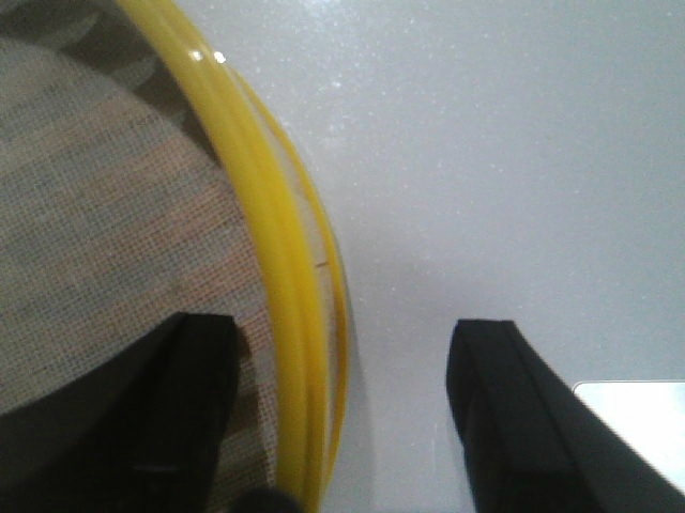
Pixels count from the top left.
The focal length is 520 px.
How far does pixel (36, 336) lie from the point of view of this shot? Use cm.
Relative to the camera, pixel (36, 336) sits at a depth of 13 centimeters.
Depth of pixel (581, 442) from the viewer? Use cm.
The z-distance from the camera to pixel (581, 442) is 7 centimeters.
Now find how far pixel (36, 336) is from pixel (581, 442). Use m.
Going straight from pixel (581, 442) to pixel (36, 336) covers 0.12 meters.
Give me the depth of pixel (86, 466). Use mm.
The estimated depth of pixel (86, 466) from the camera is 66 millimeters.
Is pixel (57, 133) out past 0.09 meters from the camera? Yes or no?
yes
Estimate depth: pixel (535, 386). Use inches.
The depth of pixel (535, 386) is 3 inches.
